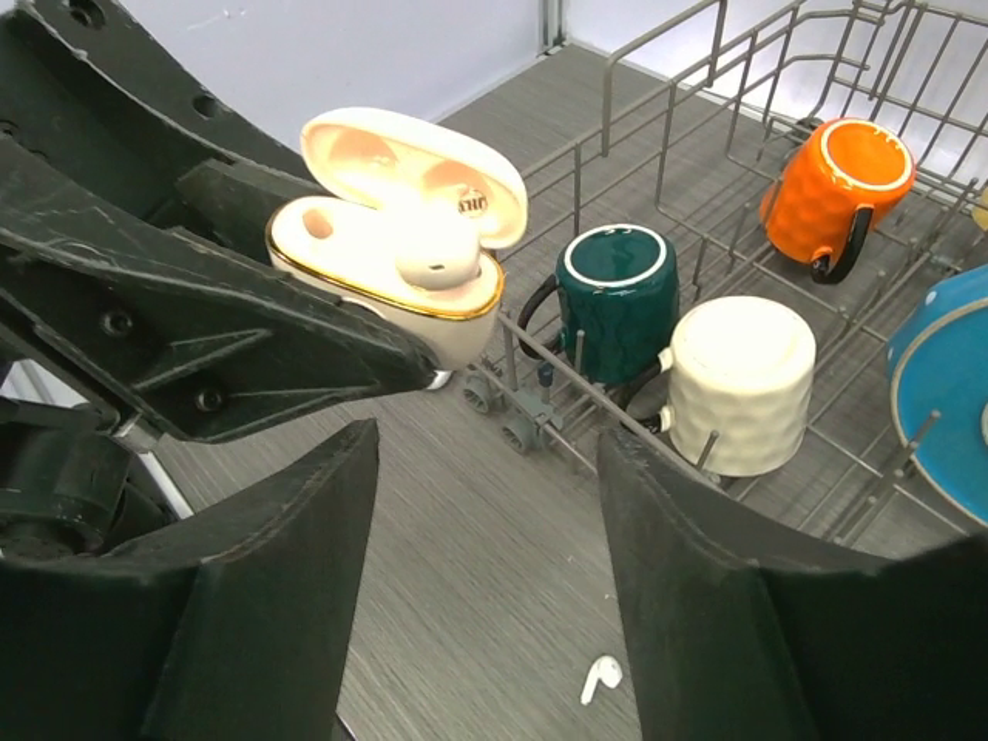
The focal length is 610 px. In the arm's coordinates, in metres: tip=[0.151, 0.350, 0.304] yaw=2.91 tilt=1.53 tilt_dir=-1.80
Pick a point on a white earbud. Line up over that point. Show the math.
White earbud: pixel (437, 258)
Spot straight below the gripper: (536, 676)
Error right in the picture ~ -0.004 m
Error up in the picture ~ 0.012 m
Picture right, in the arm's axes = (cos(yaw), sin(yaw)) = (cos(2.91), sin(2.91)) = (-0.973, 0.230)
Picture up, in the arm's axes = (-sin(yaw), cos(yaw)) = (-0.230, -0.973)
Move = error right * picture right + error up * picture up = -0.004 * (-0.973, 0.230) + 0.012 * (-0.230, -0.973) = (0.001, -0.013) m
Goal = tip + move = (0.151, 0.350) + (0.001, -0.013) = (0.152, 0.337) m
Length of the move = sqrt(0.001**2 + (-0.013)**2) = 0.013 m
Lined up before the move (within 0.02 m)? 0.013 < 0.02, so yes
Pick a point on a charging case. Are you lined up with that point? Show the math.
Charging case: pixel (426, 199)
Spot straight below the gripper: (536, 676)
Error right in the picture ~ -0.008 m
Error up in the picture ~ 0.033 m
Picture right, in the arm's axes = (cos(yaw), sin(yaw)) = (cos(2.91), sin(2.91)) = (-0.973, 0.230)
Picture up, in the arm's axes = (-sin(yaw), cos(yaw)) = (-0.230, -0.973)
Move = error right * picture right + error up * picture up = -0.008 * (-0.973, 0.230) + 0.033 * (-0.230, -0.973) = (0.000, -0.034) m
Goal = tip + move = (0.151, 0.350) + (0.000, -0.034) = (0.151, 0.316) m
Length of the move = sqrt(0.000**2 + (-0.034)**2) = 0.034 m
Lined up (within 0.02 m)? 0.034 >= 0.02, so no
